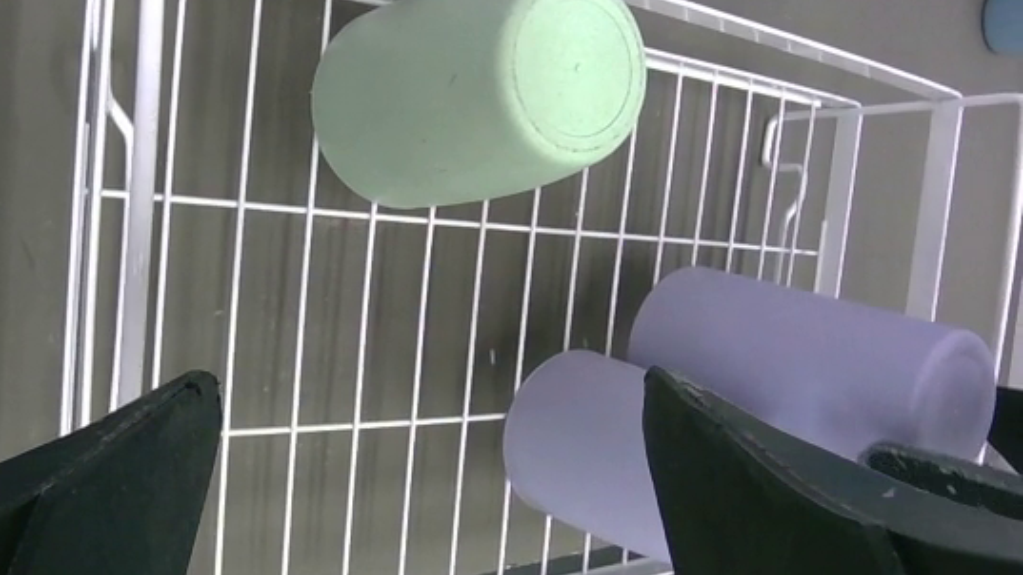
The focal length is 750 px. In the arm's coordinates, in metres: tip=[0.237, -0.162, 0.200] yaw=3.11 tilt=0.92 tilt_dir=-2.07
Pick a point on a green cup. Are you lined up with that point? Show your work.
Green cup: at (482, 86)
Spot straight below the gripper: (207, 311)
Gap right in the picture ≈ 0.039 m
Gap up in the picture ≈ 0.069 m
Picture right, in the arm's axes = (cos(yaw), sin(yaw)) = (cos(3.11), sin(3.11)) = (-1.000, 0.032)
Picture up, in the arm's axes = (-sin(yaw), cos(yaw)) = (-0.032, -1.000)
Move = gap right * picture right + gap up * picture up = 0.039 * (-1.000, 0.032) + 0.069 * (-0.032, -1.000) = (-0.041, -0.068) m
New position = tip + move = (0.237, -0.162) + (-0.041, -0.068) = (0.196, -0.230) m
Distance to move = sqrt((-0.041)^2 + (-0.068)^2) = 0.079 m
Lined up (within 0.02 m)? 0.079 >= 0.02, so no
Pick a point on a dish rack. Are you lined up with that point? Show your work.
Dish rack: at (368, 334)
Spot straight below the gripper: (207, 311)
Gap right in the picture ≈ 0.075 m
Gap up in the picture ≈ -0.015 m
Picture right, in the arm's axes = (cos(yaw), sin(yaw)) = (cos(3.11), sin(3.11)) = (-1.000, 0.032)
Picture up, in the arm's axes = (-sin(yaw), cos(yaw)) = (-0.032, -1.000)
Move = gap right * picture right + gap up * picture up = 0.075 * (-1.000, 0.032) + (-0.015) * (-0.032, -1.000) = (-0.075, 0.017) m
New position = tip + move = (0.237, -0.162) + (-0.075, 0.017) = (0.162, -0.145) m
Distance to move = sqrt((-0.075)^2 + 0.017^2) = 0.077 m
Lined up (within 0.02 m)? 0.077 >= 0.02, so no
